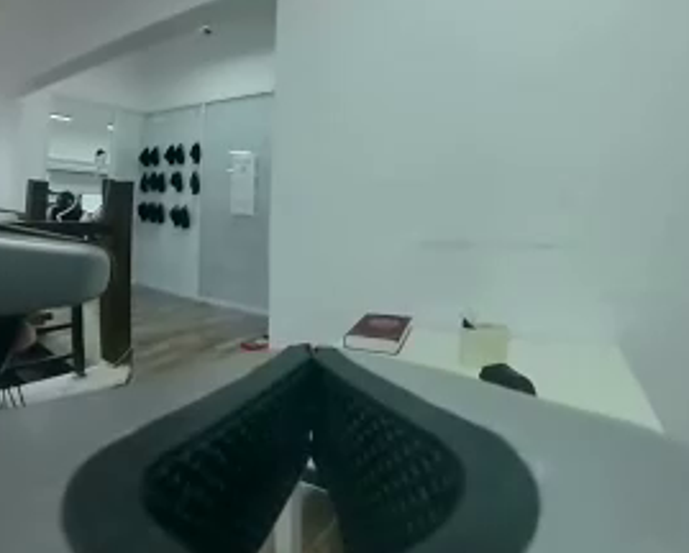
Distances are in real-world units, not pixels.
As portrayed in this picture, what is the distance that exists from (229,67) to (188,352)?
2675 millimetres

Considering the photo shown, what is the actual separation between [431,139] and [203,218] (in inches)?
129.56

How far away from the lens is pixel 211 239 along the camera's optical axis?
3.905m

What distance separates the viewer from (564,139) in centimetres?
97.9

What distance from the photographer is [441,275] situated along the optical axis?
1205mm

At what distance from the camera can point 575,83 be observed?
3.049 ft

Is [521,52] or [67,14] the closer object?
[521,52]

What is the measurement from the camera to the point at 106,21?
1.700 m

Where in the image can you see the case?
[510,382]

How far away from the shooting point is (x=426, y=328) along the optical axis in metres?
1.253

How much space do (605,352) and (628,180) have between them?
46.5 cm

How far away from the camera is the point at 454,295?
1.198m

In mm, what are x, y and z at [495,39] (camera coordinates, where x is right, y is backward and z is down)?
(478, -989, -690)

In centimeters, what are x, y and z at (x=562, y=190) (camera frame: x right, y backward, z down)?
(62.0, -101.2, -21.5)

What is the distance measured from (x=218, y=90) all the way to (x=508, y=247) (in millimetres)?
3397

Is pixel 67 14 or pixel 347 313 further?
pixel 67 14

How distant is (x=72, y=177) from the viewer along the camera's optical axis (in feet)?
13.246

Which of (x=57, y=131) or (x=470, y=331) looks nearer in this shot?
(x=470, y=331)
